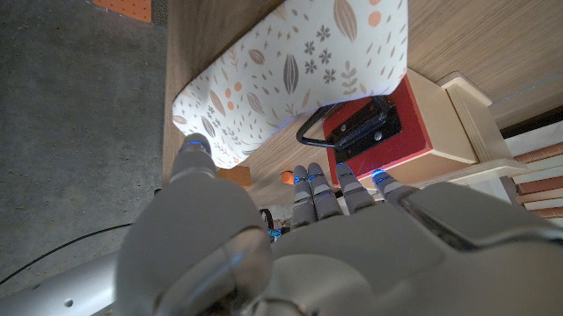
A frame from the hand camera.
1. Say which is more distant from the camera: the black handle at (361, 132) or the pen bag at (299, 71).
black handle
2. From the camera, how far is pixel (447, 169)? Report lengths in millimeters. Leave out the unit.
227
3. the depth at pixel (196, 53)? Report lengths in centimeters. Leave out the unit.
14.3
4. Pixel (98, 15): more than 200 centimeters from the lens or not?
no
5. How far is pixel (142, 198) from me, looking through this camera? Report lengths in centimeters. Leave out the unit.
72.4
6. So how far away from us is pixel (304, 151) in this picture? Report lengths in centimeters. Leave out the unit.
37.4
